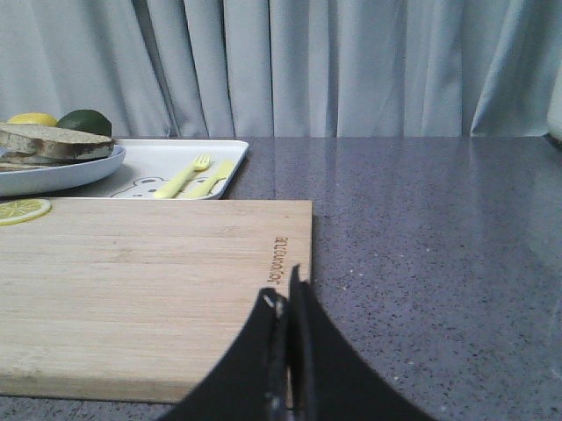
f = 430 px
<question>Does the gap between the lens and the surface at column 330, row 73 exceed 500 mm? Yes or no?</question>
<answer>Yes</answer>
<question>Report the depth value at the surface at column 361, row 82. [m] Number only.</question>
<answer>0.721</answer>
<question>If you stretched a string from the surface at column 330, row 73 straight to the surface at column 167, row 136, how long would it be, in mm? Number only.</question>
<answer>312</answer>
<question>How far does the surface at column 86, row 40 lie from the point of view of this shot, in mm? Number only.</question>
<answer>735</answer>
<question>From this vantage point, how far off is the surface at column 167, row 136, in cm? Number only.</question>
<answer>78.9</answer>
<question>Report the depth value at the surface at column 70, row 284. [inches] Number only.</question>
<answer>11.5</answer>
